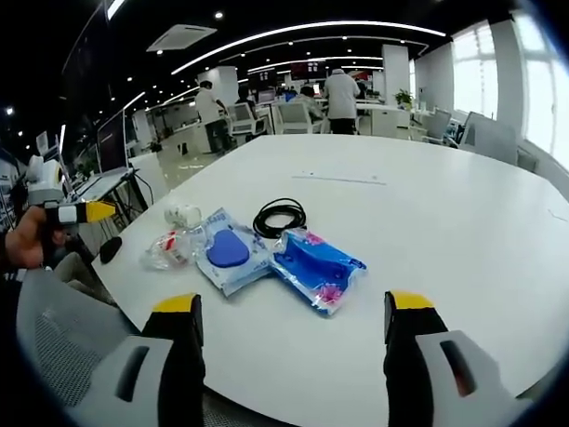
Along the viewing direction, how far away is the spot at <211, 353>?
It's about 19.9 cm away.
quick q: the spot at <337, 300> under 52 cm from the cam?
Yep
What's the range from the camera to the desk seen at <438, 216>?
I'd estimate 35.2 cm.
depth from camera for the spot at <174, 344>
Roughly 5.8 cm.
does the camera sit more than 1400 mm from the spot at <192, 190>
Nope
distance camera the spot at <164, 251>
Close to 31.7 cm.
